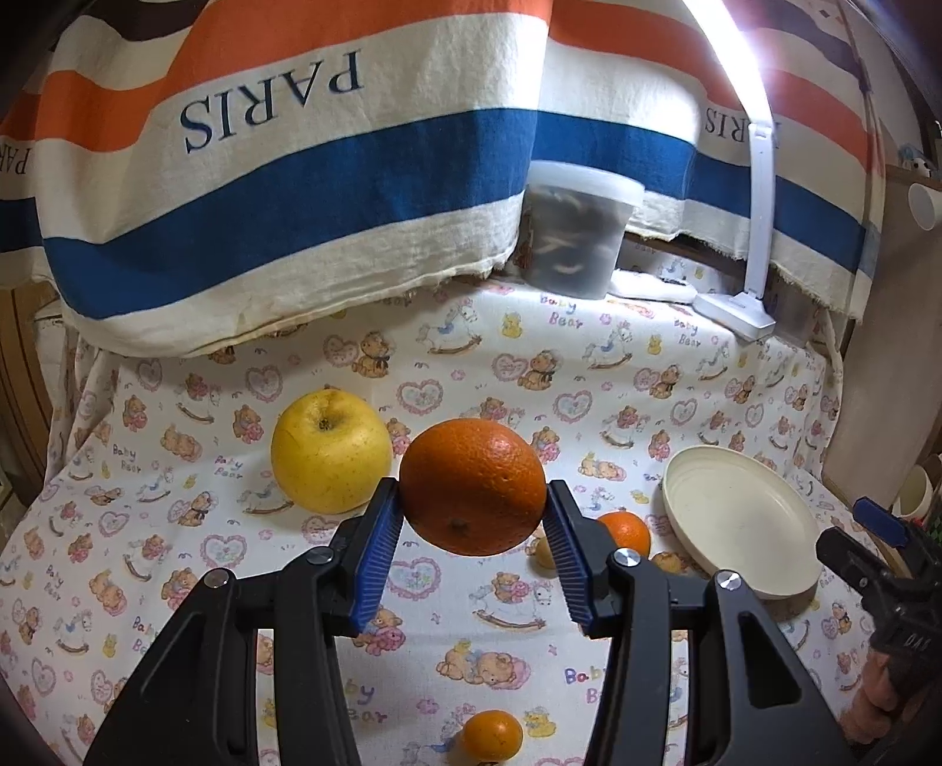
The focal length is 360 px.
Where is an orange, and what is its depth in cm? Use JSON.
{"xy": [473, 486], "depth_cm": 10.1}
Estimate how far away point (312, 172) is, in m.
0.172
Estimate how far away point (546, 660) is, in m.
0.159
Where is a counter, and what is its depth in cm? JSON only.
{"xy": [177, 531], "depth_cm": 18.9}
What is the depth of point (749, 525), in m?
0.246
